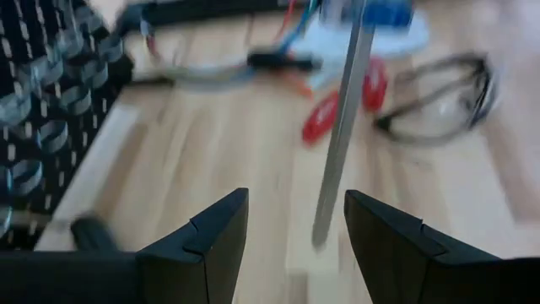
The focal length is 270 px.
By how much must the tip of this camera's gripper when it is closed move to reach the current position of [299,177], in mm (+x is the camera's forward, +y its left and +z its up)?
(159, -17, -4)

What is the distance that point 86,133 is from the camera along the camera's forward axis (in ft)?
0.98

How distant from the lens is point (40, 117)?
245 millimetres

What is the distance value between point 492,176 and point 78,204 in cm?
41.6

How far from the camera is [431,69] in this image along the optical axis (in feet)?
1.01

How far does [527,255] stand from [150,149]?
0.37m

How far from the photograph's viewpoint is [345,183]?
25.6 centimetres

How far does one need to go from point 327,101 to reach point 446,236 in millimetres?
240

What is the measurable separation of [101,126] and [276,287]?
0.28 meters

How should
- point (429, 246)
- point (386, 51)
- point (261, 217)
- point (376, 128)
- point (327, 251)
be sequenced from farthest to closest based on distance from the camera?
point (386, 51)
point (376, 128)
point (261, 217)
point (327, 251)
point (429, 246)

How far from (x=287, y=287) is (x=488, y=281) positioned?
7.72 inches

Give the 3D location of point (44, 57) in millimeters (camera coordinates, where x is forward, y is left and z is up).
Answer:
(254, 214, 91)

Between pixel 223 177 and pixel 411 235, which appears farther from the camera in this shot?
pixel 223 177

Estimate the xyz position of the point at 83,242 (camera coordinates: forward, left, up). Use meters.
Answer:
(0.243, 0.170, -0.079)

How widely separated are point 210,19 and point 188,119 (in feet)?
0.68

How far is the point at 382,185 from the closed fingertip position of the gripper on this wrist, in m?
0.17

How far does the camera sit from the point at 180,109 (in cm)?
35.5

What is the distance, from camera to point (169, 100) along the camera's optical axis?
368 millimetres

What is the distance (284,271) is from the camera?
0.23m

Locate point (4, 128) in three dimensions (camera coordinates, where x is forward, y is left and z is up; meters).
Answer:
(0.222, 0.220, 0.021)

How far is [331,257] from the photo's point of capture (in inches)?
8.83

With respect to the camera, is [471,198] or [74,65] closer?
[471,198]

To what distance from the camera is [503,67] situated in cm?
29.2

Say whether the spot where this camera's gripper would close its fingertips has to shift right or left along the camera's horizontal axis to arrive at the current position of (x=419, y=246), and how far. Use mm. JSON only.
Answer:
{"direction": "right", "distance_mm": 24}

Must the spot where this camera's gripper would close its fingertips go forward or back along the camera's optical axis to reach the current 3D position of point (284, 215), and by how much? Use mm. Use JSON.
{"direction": "forward", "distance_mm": 141}

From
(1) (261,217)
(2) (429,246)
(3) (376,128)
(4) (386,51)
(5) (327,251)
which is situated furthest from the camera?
(4) (386,51)

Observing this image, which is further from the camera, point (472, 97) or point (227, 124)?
point (227, 124)
